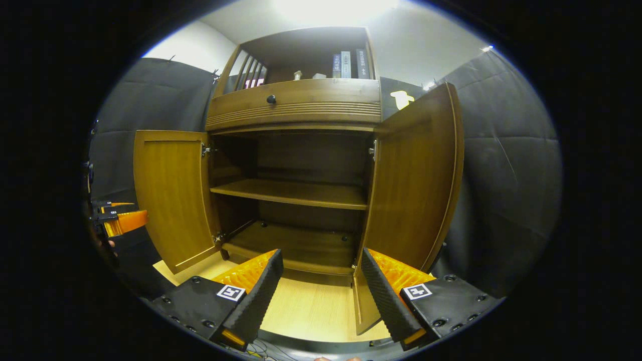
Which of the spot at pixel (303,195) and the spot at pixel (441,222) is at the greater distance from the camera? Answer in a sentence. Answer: The farther one is the spot at pixel (303,195).
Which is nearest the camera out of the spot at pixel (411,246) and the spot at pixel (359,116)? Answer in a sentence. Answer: It looks like the spot at pixel (411,246) is nearer.
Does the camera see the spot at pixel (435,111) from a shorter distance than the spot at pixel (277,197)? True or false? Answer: True.
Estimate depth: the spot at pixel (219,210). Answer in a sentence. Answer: Its depth is about 21.7 in.
